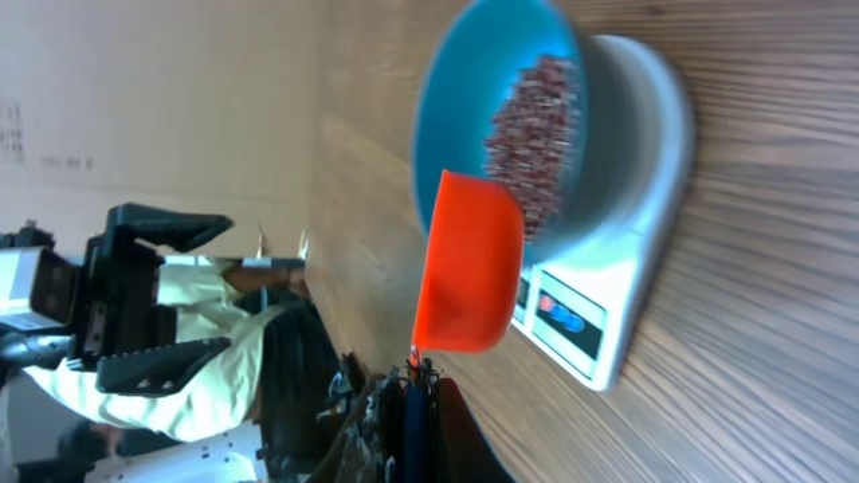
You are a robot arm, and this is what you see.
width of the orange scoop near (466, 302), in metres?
0.031 metres
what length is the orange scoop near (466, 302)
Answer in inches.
2.3 inches
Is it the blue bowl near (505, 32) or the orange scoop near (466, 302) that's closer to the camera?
The orange scoop
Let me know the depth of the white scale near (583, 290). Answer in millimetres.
287 millimetres
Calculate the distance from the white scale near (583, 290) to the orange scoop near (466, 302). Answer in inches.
7.0 inches
